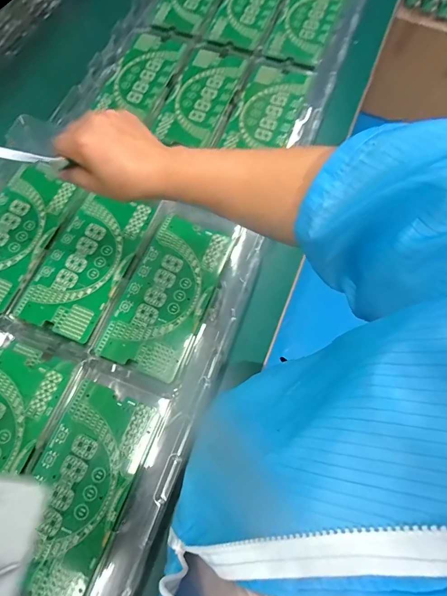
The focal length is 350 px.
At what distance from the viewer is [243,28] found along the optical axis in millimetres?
772

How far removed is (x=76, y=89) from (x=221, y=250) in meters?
0.449

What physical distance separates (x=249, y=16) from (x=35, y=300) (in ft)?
2.349

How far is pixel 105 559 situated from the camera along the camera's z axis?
0.353 m

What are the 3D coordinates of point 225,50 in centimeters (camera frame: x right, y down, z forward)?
(-0.3, -48.5, 75.4)

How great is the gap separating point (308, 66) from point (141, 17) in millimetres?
358

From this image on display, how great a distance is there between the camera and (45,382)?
1.421 feet

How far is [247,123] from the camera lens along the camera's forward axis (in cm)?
68.0

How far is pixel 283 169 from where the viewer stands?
324 mm

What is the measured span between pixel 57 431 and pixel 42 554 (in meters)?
0.132

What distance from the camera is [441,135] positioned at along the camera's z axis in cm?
26.5

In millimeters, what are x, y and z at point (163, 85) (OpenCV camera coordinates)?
(-118, -395, 697)

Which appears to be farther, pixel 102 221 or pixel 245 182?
pixel 102 221

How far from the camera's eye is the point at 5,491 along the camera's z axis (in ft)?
0.479

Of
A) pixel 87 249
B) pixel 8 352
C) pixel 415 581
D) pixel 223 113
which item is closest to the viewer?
pixel 415 581

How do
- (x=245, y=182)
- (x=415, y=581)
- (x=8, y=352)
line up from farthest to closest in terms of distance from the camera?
(x=8, y=352), (x=245, y=182), (x=415, y=581)

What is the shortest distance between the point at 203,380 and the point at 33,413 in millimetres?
223

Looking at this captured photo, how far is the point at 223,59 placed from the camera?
2.368 feet

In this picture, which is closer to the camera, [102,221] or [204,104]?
[102,221]

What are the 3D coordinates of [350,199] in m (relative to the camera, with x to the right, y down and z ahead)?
(0.095, -0.073, 0.289)

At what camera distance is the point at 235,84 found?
702 mm

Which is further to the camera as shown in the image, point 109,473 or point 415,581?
point 109,473

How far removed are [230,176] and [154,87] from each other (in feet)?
1.570
